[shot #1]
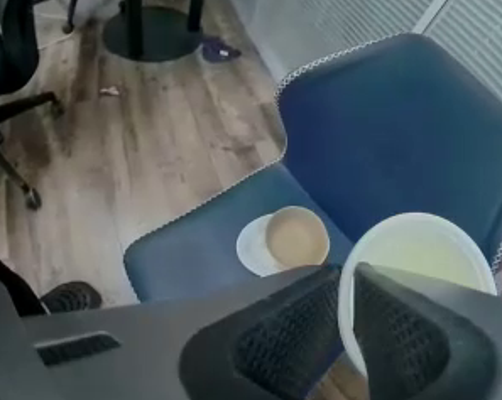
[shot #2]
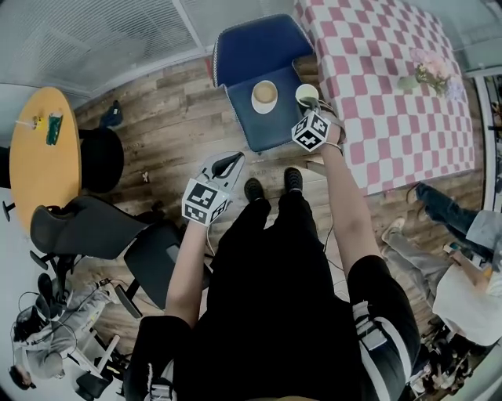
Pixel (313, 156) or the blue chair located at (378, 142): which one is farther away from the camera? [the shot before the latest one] Pixel (313, 156) is the farther one.
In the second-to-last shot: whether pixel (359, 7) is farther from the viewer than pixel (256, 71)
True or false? false
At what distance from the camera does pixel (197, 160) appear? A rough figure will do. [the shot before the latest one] I'd estimate 1.11 m.
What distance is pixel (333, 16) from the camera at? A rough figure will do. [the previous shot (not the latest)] Close to 0.84 m.
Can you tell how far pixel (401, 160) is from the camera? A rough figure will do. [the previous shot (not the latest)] Pixel (401, 160) sits about 0.36 m away.
